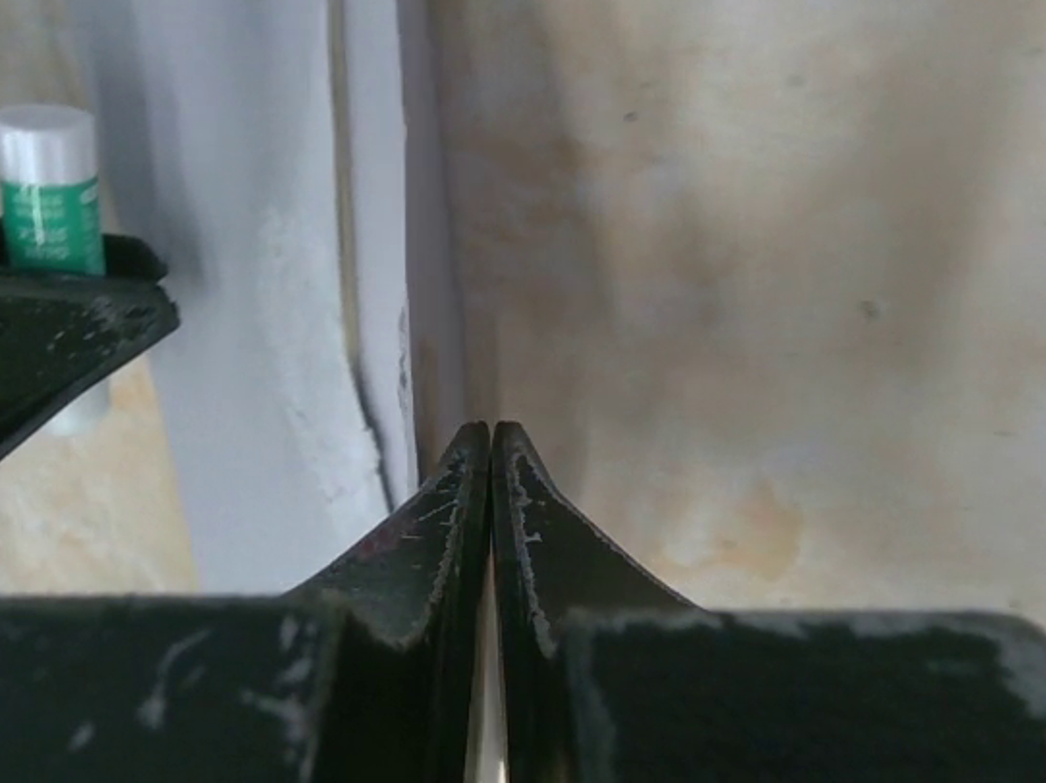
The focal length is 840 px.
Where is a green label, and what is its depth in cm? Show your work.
Pixel: (53, 215)
Edge pixels: (52, 186), (54, 271)
Span in pixels = sqrt((54 - 52)**2 + (271 - 186)**2) = 85 px
True span ~ 1.9 cm
Distance = focal length * true span / span in pixels = 840 * 1.9 / 85 = 18.8 cm
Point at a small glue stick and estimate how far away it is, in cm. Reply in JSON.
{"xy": [41, 130], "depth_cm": 16.8}
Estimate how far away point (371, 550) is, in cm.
8.9
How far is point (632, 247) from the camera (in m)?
0.144
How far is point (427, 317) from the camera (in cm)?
16.4
